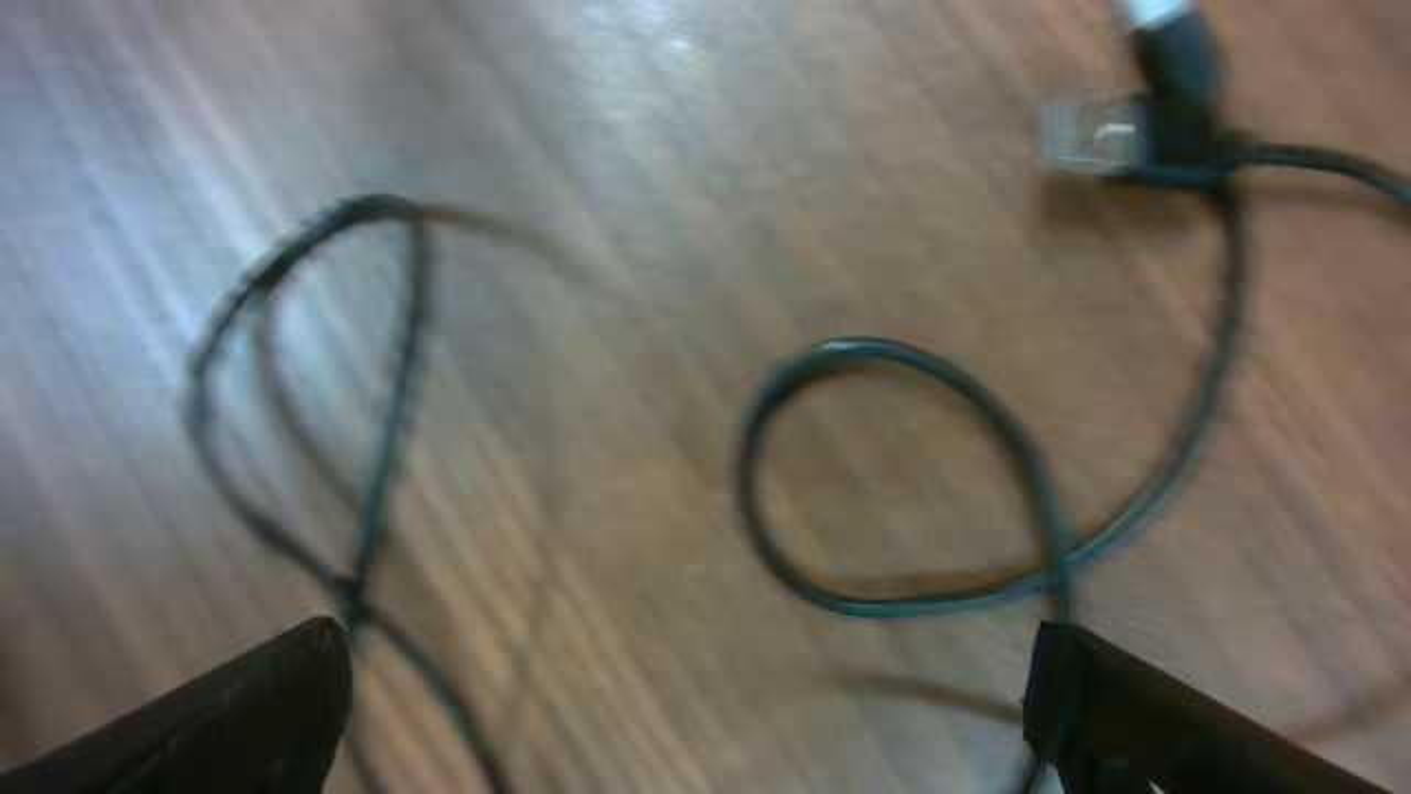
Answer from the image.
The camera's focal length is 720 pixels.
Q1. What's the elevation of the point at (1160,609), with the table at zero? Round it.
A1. 0 inches.

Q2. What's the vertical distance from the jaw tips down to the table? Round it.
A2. 2 inches.

